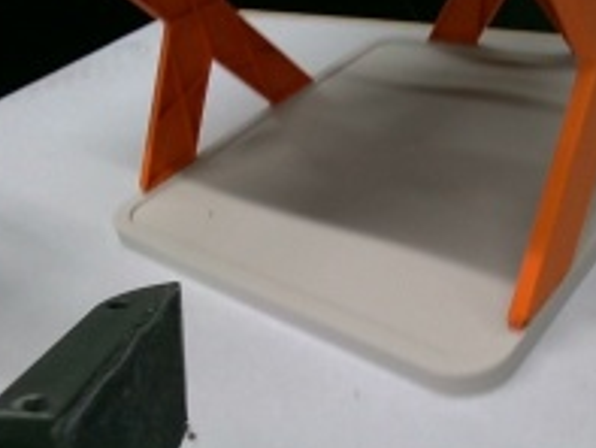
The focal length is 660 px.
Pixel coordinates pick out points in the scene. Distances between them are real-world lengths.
- I want to know how far point x=167, y=337 is from point x=125, y=252.
- 28.0 cm.
- What's the range from the camera to point x=167, y=337?
- 8.9 cm.
- How long would a straight line from point x=385, y=171 to point x=476, y=207 be?
- 6.1 cm.
- How far away from the viewer does point x=134, y=246 sit?
- 35.3 cm.
- What's the as-the-crow-flies distance from point x=249, y=177 to point x=40, y=379?
- 30.7 cm.
- Depth reading at point x=385, y=171?
- 34.5 cm.
- Of the two, point x=476, y=207 and point x=40, y=379, which is closest to the camera?
- Point x=40, y=379.
